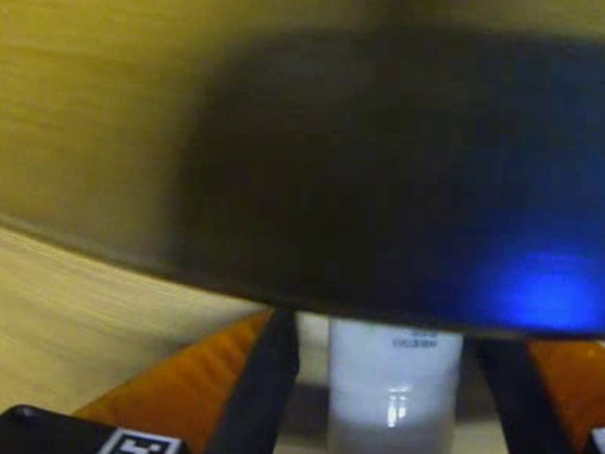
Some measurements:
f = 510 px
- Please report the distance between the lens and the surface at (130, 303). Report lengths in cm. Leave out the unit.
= 17.5
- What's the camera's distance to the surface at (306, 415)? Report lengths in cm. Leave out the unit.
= 16.4
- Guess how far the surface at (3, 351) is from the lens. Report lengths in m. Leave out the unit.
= 0.184
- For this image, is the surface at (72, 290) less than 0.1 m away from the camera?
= nope
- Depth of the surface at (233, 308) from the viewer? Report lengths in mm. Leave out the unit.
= 168
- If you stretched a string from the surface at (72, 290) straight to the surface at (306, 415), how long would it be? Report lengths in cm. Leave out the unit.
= 9.6
